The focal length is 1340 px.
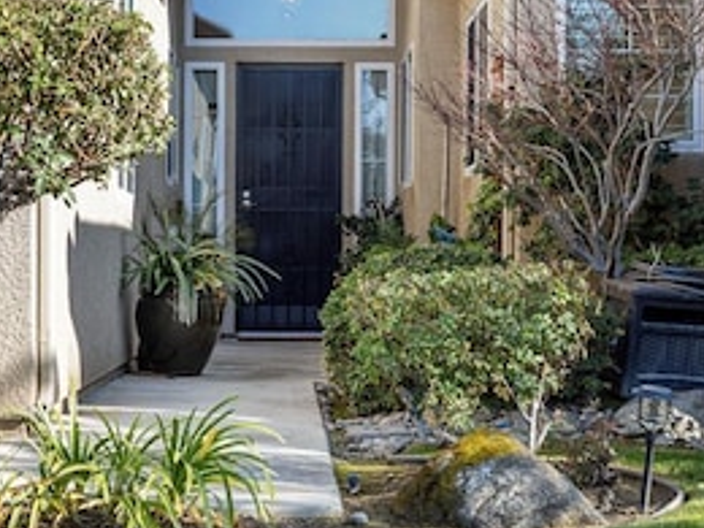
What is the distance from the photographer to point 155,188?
38.7 ft

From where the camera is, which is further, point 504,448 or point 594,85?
point 594,85

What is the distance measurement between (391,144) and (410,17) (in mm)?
1462

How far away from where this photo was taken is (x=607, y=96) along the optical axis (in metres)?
8.23

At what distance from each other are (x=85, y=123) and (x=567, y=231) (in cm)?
443

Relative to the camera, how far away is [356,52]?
46.5ft

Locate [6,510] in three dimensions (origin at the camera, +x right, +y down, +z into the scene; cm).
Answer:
(-115, 82, 439)

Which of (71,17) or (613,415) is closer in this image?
(71,17)

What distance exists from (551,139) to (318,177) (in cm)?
592

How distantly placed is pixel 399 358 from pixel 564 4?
4.18 m

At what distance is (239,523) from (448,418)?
131 cm

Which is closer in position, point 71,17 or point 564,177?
point 71,17

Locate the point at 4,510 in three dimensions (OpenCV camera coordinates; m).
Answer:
(-1.16, 0.82, 4.38)

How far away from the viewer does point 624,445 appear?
6.64m

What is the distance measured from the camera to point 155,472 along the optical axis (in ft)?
15.7

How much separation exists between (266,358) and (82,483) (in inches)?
288

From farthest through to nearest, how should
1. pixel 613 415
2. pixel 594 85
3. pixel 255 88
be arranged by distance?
1. pixel 255 88
2. pixel 594 85
3. pixel 613 415

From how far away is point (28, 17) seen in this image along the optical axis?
4502 millimetres

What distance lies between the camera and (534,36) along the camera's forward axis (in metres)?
8.71

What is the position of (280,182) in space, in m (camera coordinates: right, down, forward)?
(-0.77, -0.86, 14.20)

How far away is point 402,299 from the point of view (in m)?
5.88

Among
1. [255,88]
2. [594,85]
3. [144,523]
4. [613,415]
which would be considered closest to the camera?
[144,523]

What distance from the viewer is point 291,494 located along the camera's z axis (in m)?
5.25
